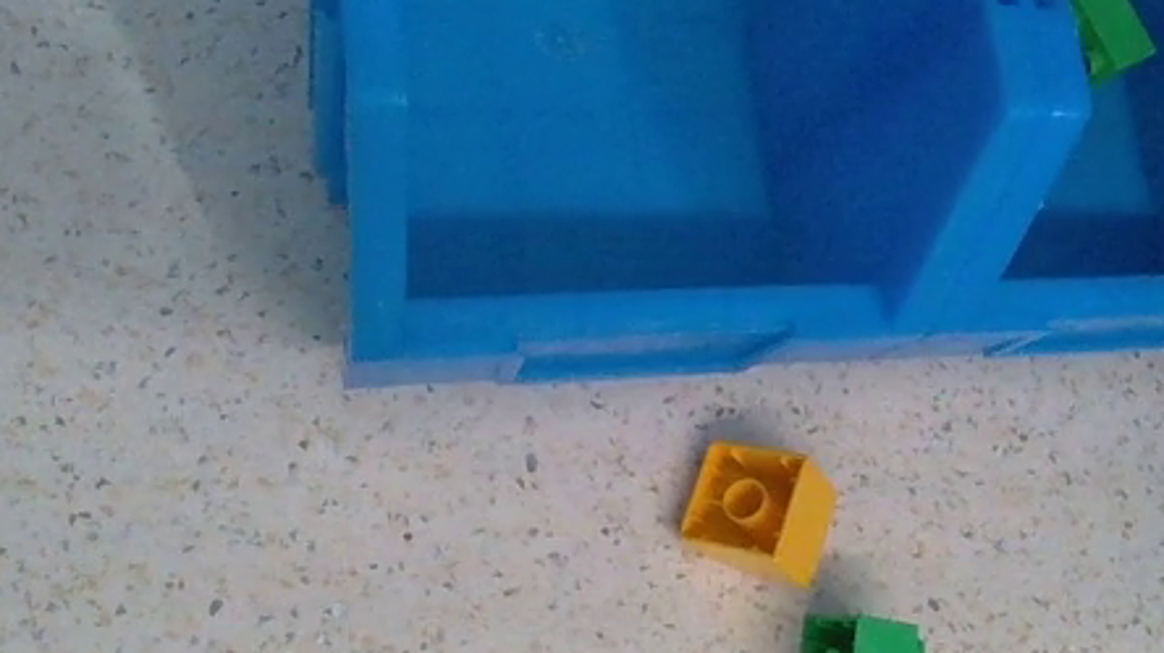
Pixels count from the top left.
Which way should the orange lego near [761, 507] slide to get farther from the centre of the photo, left or right? -> Right
Someone directly behind the camera, looking where it looks, wants to face the orange lego near [761, 507]. Should they turn left or right? -> Right
